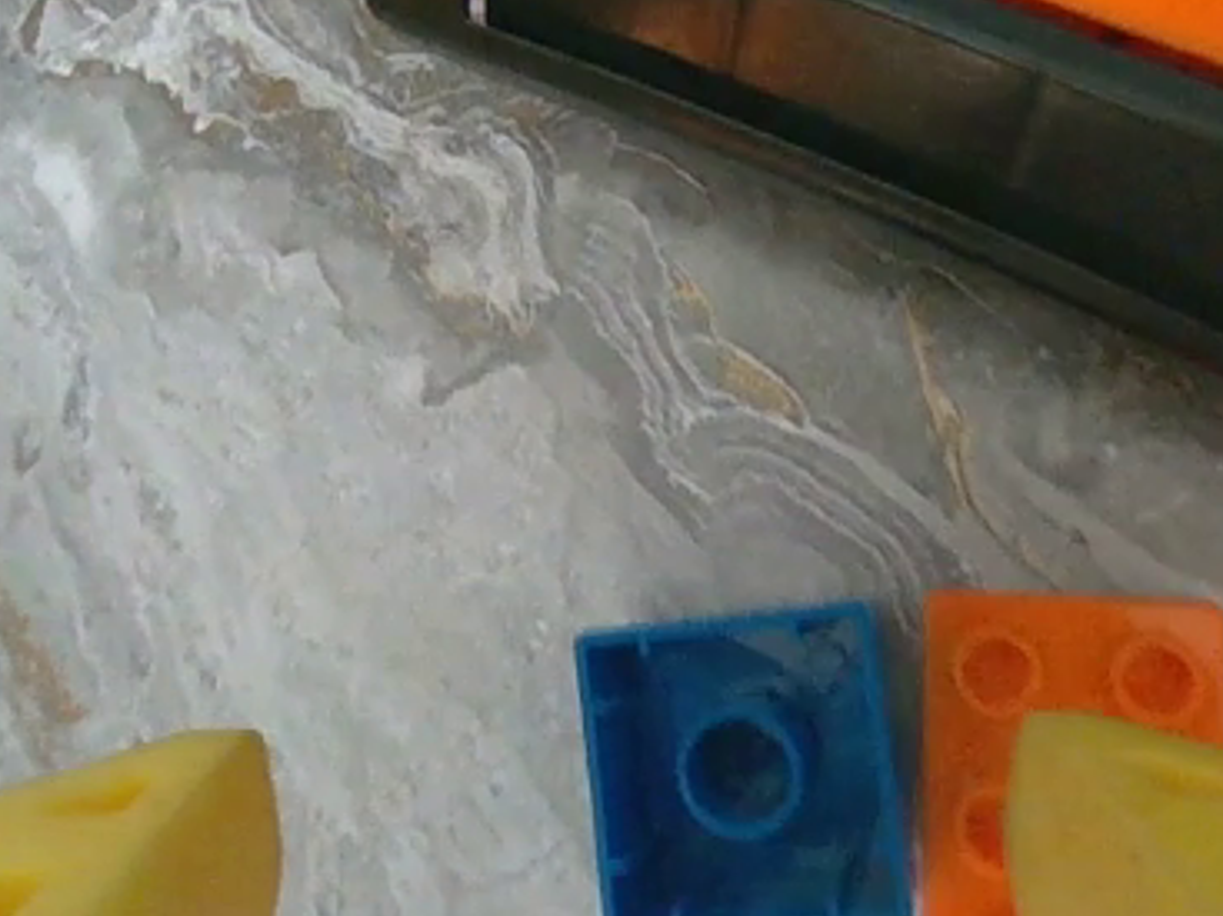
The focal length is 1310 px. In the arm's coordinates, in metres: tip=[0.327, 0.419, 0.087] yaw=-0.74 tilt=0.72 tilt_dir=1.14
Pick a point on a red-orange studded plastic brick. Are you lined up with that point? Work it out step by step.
Red-orange studded plastic brick: pixel (1144, 664)
Going straight down, the gripper lands at: (754, 728)
Error right in the image ~ 0.040 m
Error up in the image ~ 0.005 m
Image right, in the arm's axes = (cos(yaw), sin(yaw)) = (cos(-0.74), sin(-0.74)) = (0.738, -0.674)
Image up, in the arm's axes = (-sin(yaw), cos(yaw)) = (0.674, 0.738)
Move = error right * image right + error up * image up = 0.040 * (0.738, -0.674) + 0.005 * (0.674, 0.738) = (0.033, -0.023) m
Target = tip + move = (0.327, 0.419) + (0.033, -0.023) = (0.360, 0.396) m
Length of the move = sqrt(0.033**2 + (-0.023)**2) = 0.040 m
Lined up (within 0.02 m)? 0.040 >= 0.02, so no
